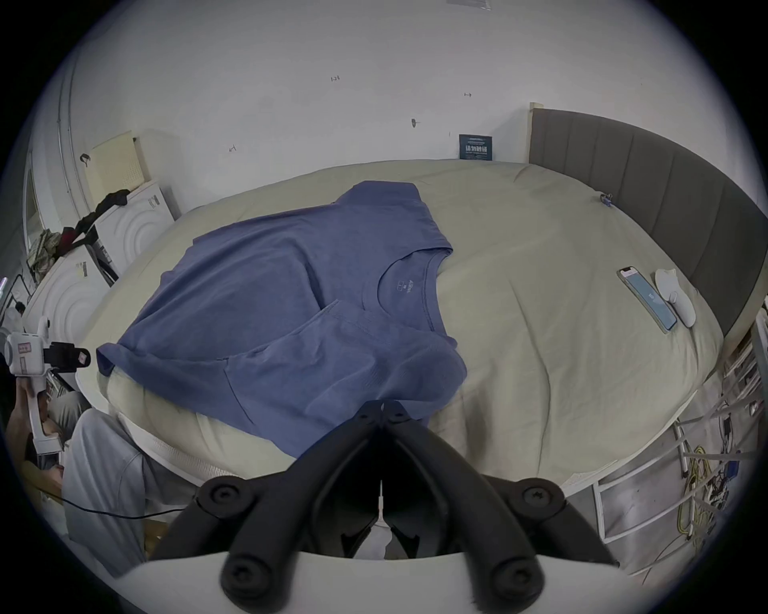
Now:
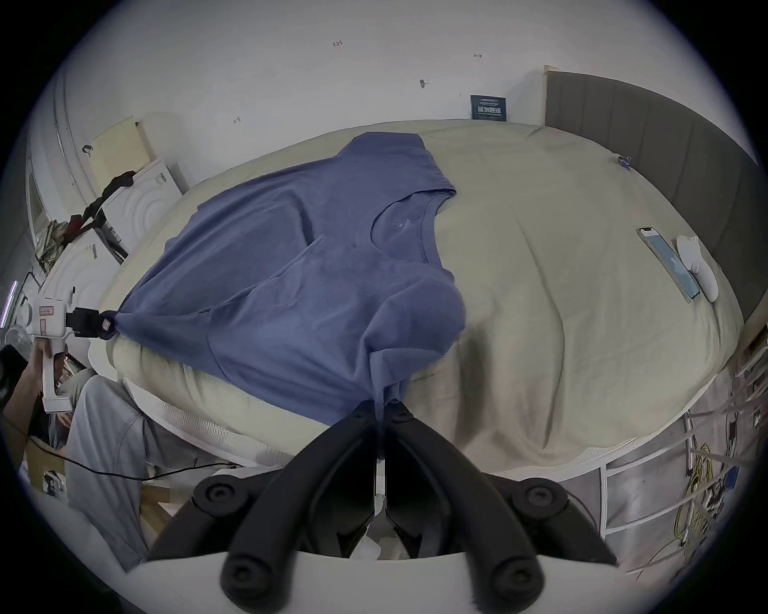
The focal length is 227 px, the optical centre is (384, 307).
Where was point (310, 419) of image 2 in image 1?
hidden
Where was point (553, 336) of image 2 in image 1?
[541, 388]
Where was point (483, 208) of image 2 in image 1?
[478, 267]
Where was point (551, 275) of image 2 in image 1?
[539, 333]
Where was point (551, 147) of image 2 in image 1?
[537, 190]
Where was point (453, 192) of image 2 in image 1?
[449, 250]
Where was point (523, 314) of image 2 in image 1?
[515, 372]
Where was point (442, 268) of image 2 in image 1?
[446, 336]
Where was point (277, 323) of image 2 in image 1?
[299, 385]
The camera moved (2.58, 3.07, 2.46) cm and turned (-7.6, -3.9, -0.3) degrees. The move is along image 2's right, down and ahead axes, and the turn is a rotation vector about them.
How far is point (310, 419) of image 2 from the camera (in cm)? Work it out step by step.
Match in image 1: hidden, so can't triangulate
Depth ≈ 14.6 cm
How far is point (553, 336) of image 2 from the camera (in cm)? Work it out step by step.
Match in image 1: (541, 388)
Lens distortion: too large to triangulate
Depth ≈ 14.0 cm
